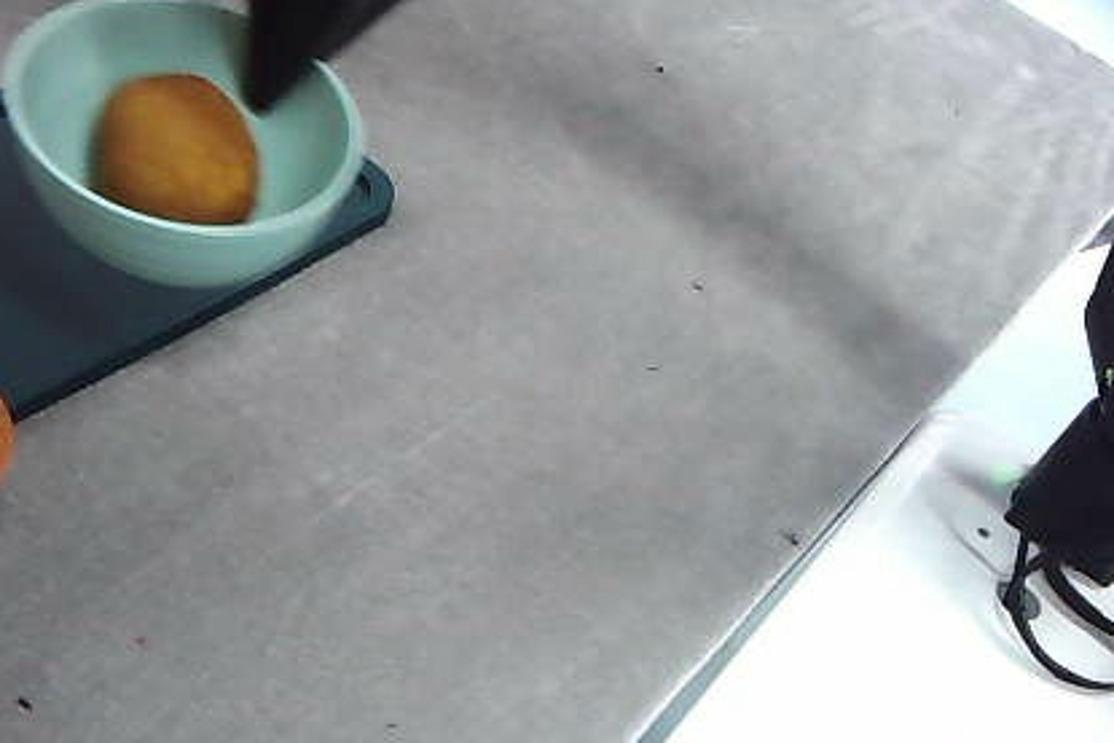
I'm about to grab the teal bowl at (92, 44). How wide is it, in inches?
5.3 in

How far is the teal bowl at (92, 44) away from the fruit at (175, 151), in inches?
2.2 in

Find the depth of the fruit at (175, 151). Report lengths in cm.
49.0 cm

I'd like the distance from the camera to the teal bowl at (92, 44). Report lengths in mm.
492 mm

